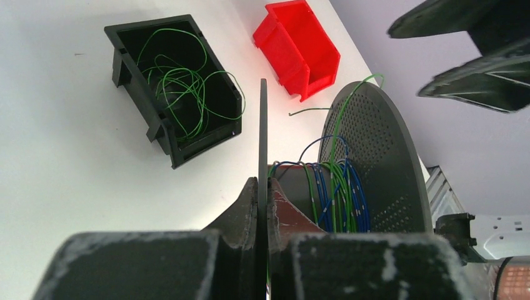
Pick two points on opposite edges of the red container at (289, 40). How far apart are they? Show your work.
Actual span ≈ 13.4 cm
Edges: (270, 62), (323, 29)
Apparent span = √((323 - 270)² + (62 - 29)²) = 62 px
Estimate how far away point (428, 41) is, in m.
0.682
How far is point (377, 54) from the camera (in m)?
0.783
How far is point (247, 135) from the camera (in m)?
0.466
